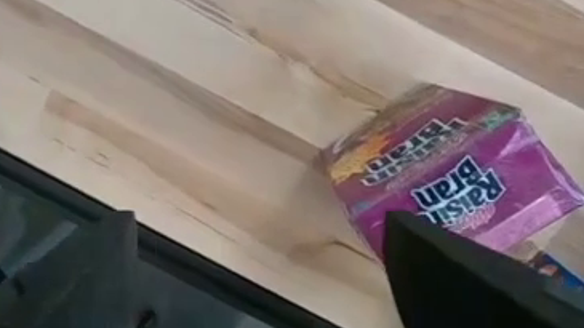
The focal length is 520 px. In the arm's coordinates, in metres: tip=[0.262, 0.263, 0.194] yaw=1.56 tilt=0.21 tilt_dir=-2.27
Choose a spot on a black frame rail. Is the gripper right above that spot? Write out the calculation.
Black frame rail: pixel (15, 165)
Going straight down, the gripper lands at: (293, 97)
Gap right in the picture: about -0.175 m
Gap up in the picture: about -0.047 m
Picture right, in the arm's axes = (cos(yaw), sin(yaw)) = (cos(1.56), sin(1.56)) = (0.011, 1.000)
Picture up, in the arm's axes = (-sin(yaw), cos(yaw)) = (-1.000, 0.011)
Move = gap right * picture right + gap up * picture up = -0.175 * (0.011, 1.000) + (-0.047) * (-1.000, 0.011) = (0.045, -0.176) m
Target = tip + move = (0.262, 0.263) + (0.045, -0.176) = (0.307, 0.087) m
Length of the move = sqrt(0.045^2 + (-0.176)^2) = 0.182 m
Lined up (within 0.02 m)? 0.182 >= 0.02, so no
